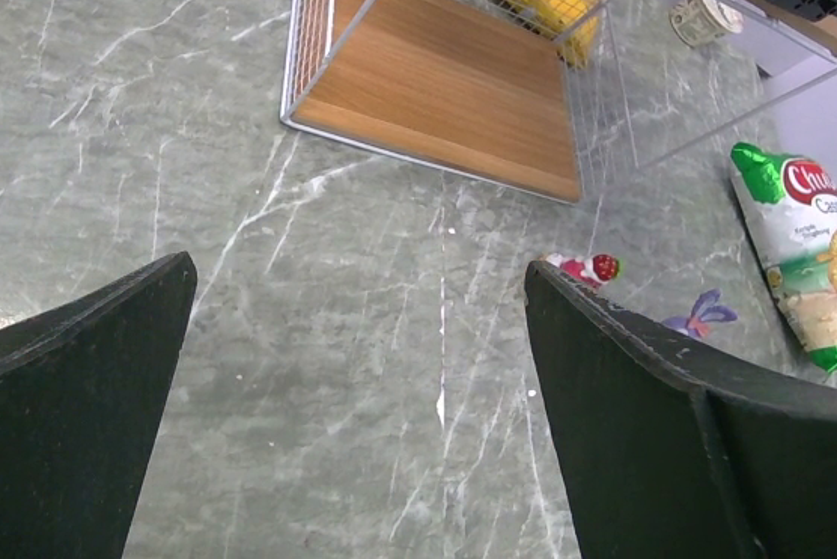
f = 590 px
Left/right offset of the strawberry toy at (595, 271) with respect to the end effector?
right: 17.3 cm
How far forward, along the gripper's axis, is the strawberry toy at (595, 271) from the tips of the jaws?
17.2 cm
